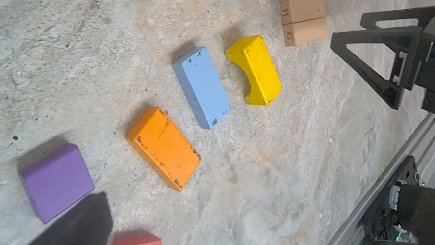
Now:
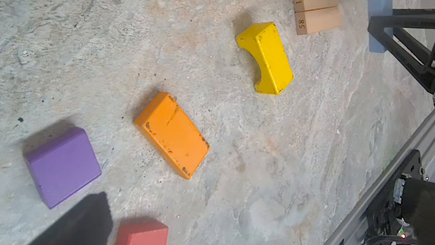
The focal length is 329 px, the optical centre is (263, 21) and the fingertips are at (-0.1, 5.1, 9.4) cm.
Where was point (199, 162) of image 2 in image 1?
[191, 174]
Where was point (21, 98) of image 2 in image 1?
[15, 117]
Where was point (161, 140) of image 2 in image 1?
[152, 154]
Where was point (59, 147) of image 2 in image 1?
[52, 163]
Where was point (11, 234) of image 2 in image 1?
out of view
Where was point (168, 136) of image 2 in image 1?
[159, 149]
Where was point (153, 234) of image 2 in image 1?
out of view
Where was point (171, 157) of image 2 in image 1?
[163, 170]
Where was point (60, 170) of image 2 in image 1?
[54, 185]
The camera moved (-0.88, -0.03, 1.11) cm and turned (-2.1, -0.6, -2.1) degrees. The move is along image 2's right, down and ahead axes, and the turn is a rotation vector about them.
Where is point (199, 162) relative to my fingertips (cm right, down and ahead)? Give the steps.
Match in image 1: (191, 174)
Lens distortion: small
Corrected for the turn = (191, 174) rotated by (2.1, 0.6, 2.1) degrees = (190, 157)
Disparity in x = 190 − 199 = -9 px, too small to triangulate
Depth by eye ≈ 25.4 cm
Right of the camera ≈ -4.9 cm
Down from the camera ≈ 10.1 cm
Offset = (right, down, depth) − fingertips = (-4.9, 10.1, 25.4) − (-0.1, 5.1, 9.4) = (-4.8, 5.0, 16.0) cm
Between the fingers? no
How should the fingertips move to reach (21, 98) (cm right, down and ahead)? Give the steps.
Match in image 1: (15, 117)
Lens distortion: small
Corrected for the turn = (15, 117) rotated by (2.1, 0.6, 2.1) degrees = (20, 94)
Disparity in y = 94 − 98 = -4 px, too small to triangulate
Depth by eye ≈ 18.6 cm
Right of the camera ≈ -13.7 cm
Down from the camera ≈ 4.0 cm
Offset = (right, down, depth) − fingertips = (-13.7, 4.0, 18.6) − (-0.1, 5.1, 9.4) = (-13.6, -1.1, 9.2) cm
Between the fingers? no
